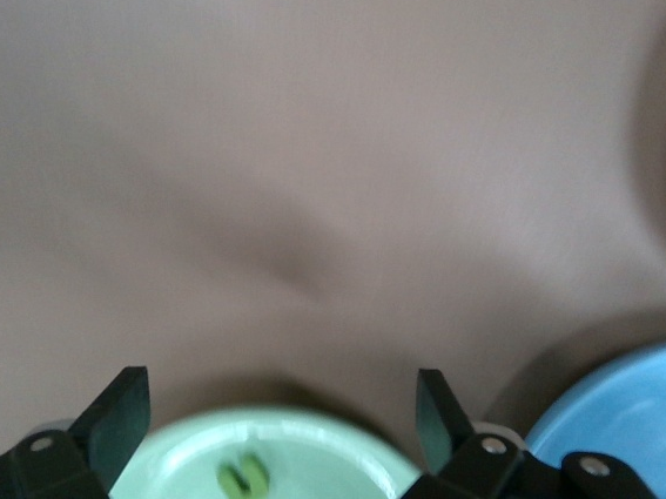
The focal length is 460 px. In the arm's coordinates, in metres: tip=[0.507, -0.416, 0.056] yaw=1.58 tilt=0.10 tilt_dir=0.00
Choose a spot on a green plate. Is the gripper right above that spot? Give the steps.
Green plate: pixel (316, 457)
Where the gripper would land: (290, 324)
Offset right in the image ≈ 0.011 m
Offset up in the image ≈ -0.072 m
Image right, in the arm's axes = (cos(yaw), sin(yaw)) = (cos(1.58), sin(1.58)) = (-0.009, 1.000)
Image up, in the arm's axes = (-sin(yaw), cos(yaw)) = (-1.000, -0.009)
Move = offset right * image right + offset up * image up = 0.011 * (-0.009, 1.000) + (-0.072) * (-1.000, -0.009) = (0.072, 0.012) m
Target = tip + move = (0.507, -0.416) + (0.072, 0.012) = (0.579, -0.404) m
Length of the move = sqrt(0.072^2 + 0.012^2) = 0.073 m
Lined up (within 0.02 m)? 0.073 >= 0.02, so no
